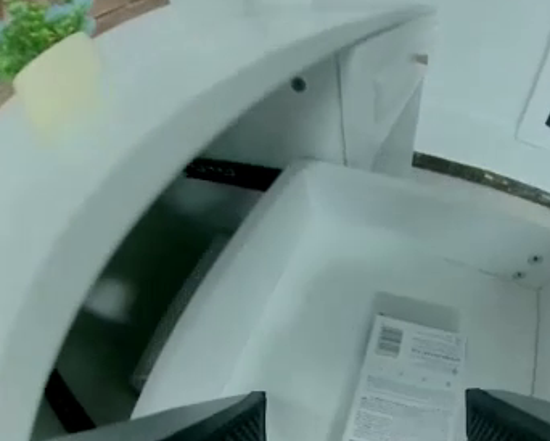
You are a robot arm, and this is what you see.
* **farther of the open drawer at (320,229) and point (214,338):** open drawer at (320,229)
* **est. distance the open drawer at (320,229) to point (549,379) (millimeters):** 287
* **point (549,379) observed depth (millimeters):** 89
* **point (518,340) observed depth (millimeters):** 135
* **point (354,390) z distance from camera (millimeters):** 175
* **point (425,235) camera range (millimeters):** 209
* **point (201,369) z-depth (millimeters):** 190
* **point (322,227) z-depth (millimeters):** 281
